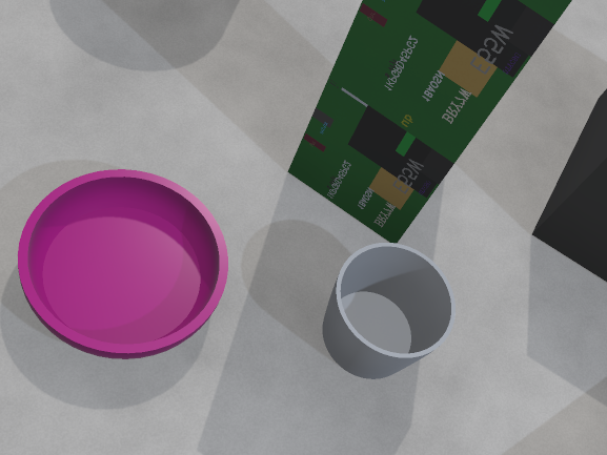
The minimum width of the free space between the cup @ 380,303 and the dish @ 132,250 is 1.5 inches.
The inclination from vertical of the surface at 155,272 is 90°.
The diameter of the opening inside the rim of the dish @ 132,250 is 2.6 inches.
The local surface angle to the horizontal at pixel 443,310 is 85°.
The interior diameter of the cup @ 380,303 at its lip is 1.7 inches.
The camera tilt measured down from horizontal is 57°.
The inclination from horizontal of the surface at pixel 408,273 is 83°.
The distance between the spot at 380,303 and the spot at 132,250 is 3.9 inches.
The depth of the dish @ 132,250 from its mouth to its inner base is 0.6 inches.
